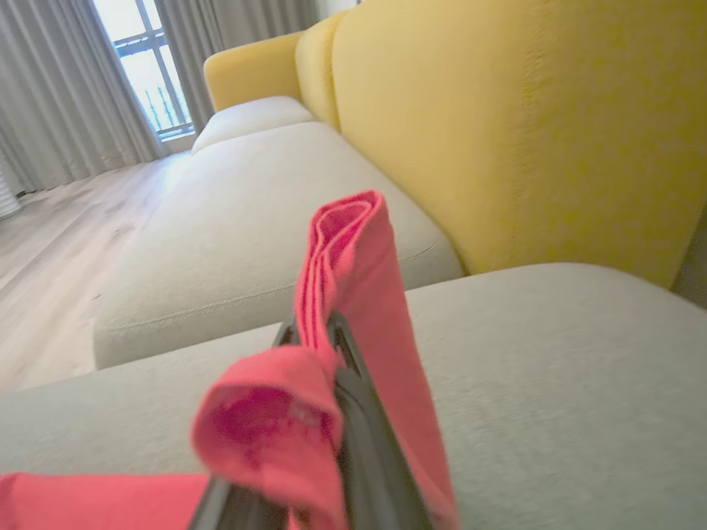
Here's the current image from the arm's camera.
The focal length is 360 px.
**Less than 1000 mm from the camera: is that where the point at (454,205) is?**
Yes

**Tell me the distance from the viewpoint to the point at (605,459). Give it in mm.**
The range from the camera to the point at (605,459) is 208 mm.

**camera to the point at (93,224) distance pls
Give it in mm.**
Judging by eye, the point at (93,224) is 1914 mm from the camera.

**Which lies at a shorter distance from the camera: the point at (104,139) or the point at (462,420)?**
The point at (104,139) and the point at (462,420) differ in depth, and the closer of them is the point at (462,420).

